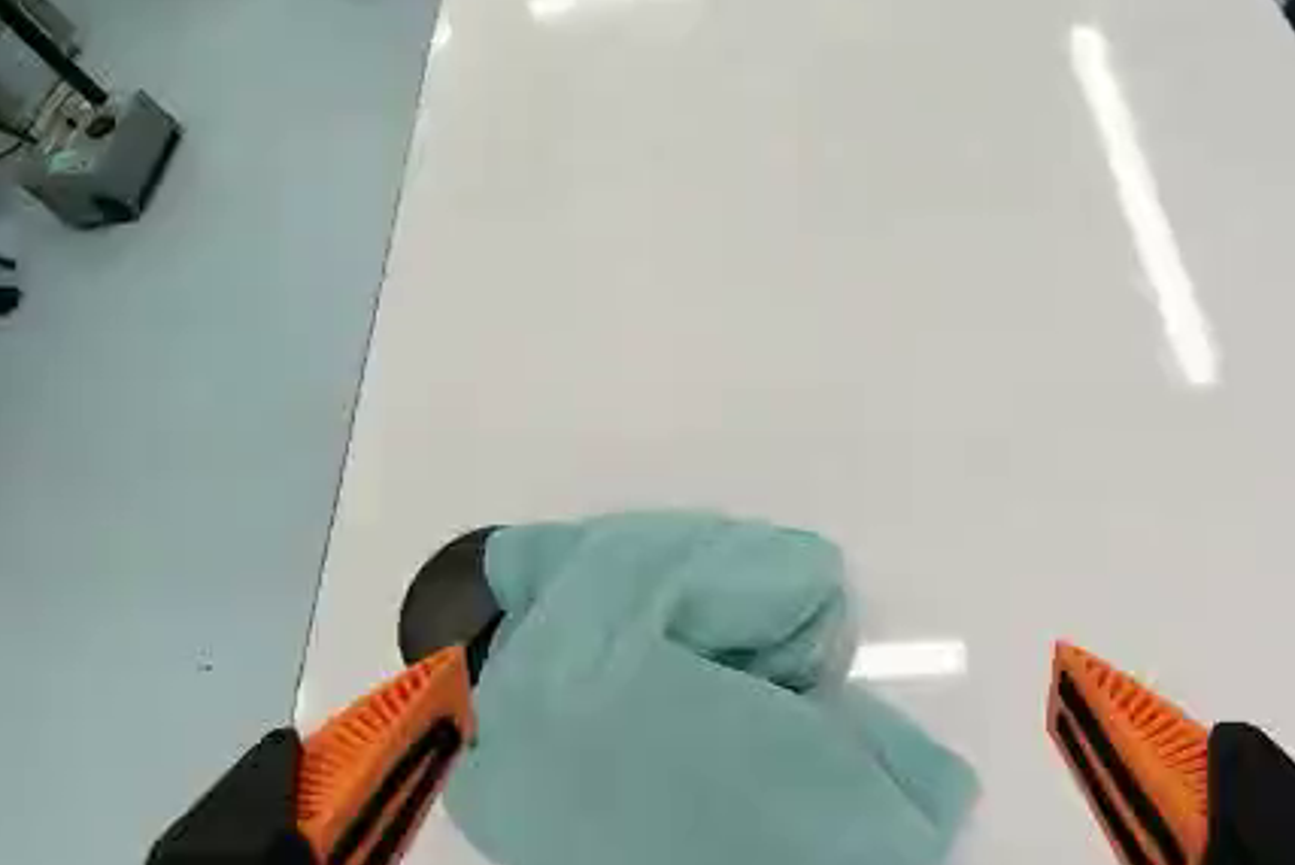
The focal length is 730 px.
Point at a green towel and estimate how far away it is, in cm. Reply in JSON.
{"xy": [692, 802], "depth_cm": 24.6}
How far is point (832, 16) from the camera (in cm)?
51.6
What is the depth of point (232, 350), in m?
1.58
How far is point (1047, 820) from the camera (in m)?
0.28
